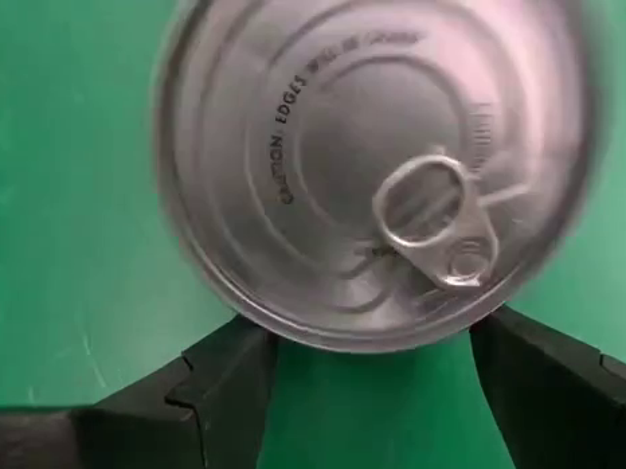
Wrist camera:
Operator: How far back from the lens is the silver-lidded tin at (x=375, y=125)? Measure in m.
Robot: 0.093
